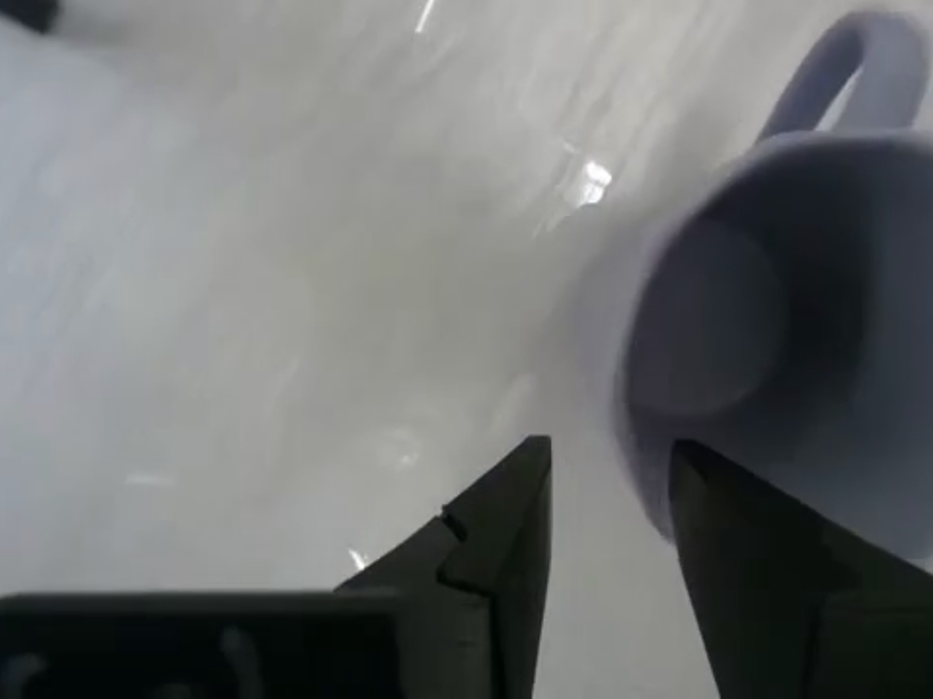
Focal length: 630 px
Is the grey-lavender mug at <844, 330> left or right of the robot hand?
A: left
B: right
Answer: B
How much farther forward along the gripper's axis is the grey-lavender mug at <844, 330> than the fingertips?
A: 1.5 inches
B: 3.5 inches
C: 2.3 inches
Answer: B
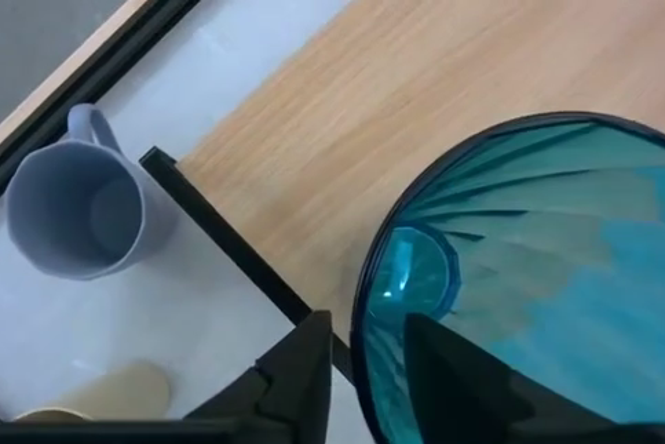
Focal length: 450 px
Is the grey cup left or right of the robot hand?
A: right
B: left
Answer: B
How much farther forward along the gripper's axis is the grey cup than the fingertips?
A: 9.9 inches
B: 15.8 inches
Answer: A
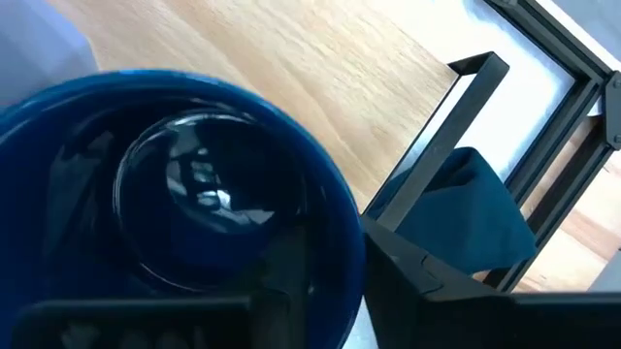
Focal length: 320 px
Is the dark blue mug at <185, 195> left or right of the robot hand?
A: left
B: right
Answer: A
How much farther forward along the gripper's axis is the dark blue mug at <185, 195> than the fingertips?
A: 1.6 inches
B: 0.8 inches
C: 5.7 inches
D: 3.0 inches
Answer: B
